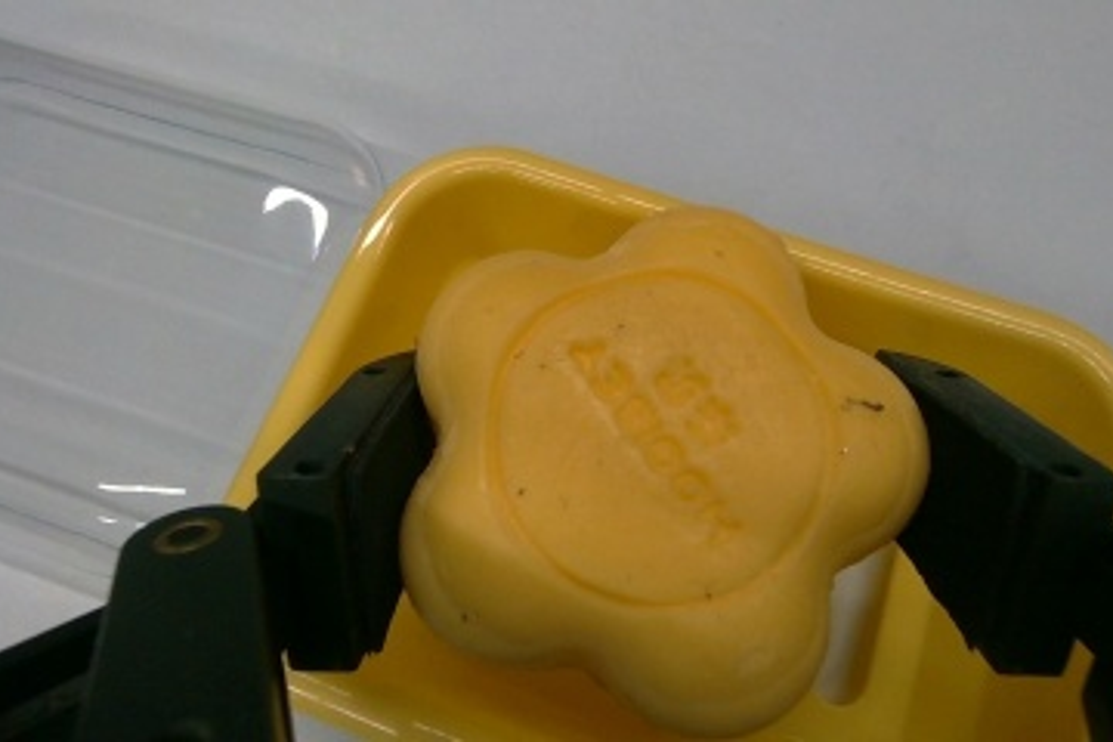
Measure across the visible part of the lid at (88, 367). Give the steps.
Actual size ≈ 11.6 cm
Opposite edges: (32, 577), (164, 88)
Size in pixels = √((164 - 32)² + (577 - 88)²) = 507 px
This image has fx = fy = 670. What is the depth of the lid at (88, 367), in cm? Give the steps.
Distance from the camera = focal length · actual size / size in pixels = 670 · 11.6 / 507 = 15.3 cm
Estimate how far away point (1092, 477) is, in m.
0.066
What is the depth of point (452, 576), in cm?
6.7
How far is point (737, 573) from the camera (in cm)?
6.4
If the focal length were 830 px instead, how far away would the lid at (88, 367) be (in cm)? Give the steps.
Distance from the camera = focal length · actual size / size in pixels = 830 · 11.6 / 507 = 19.0 cm
